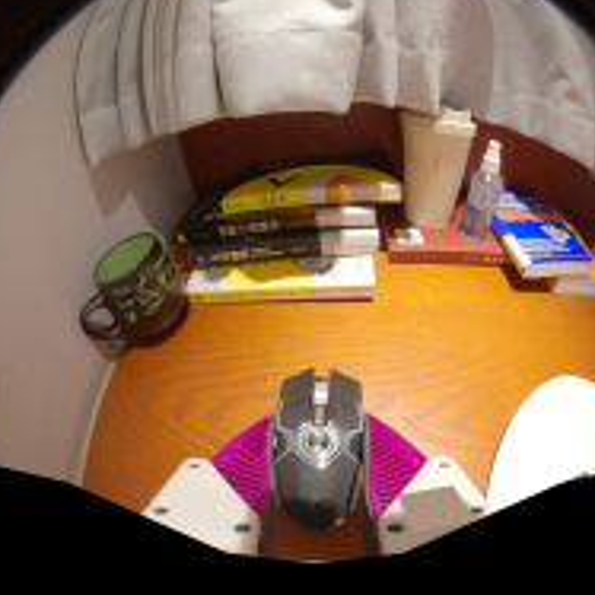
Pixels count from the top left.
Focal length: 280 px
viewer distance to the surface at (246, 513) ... 2.6 inches.
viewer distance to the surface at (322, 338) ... 10.4 inches.
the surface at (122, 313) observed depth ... 9.4 inches.
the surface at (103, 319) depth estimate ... 10.4 inches.
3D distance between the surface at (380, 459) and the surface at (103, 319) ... 12.3 inches.
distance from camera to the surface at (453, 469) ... 3.1 inches.
